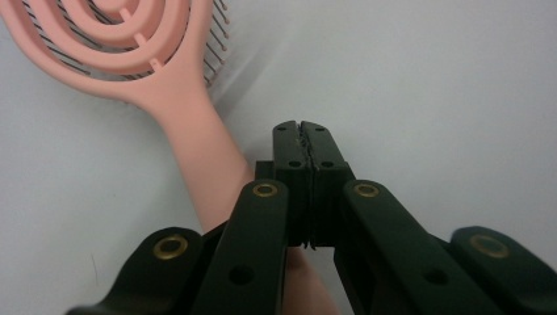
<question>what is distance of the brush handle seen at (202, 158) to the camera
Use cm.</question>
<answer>Estimated at 9.8 cm.</answer>
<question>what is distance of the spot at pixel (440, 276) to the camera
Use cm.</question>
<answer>Estimated at 5.1 cm.</answer>
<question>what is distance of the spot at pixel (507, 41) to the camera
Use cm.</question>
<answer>Estimated at 12.6 cm.</answer>
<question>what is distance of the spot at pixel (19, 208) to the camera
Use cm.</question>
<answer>Estimated at 12.5 cm.</answer>
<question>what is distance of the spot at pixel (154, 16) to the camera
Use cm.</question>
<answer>Estimated at 9.5 cm.</answer>
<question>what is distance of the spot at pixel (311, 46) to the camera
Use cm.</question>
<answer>Estimated at 12.9 cm.</answer>
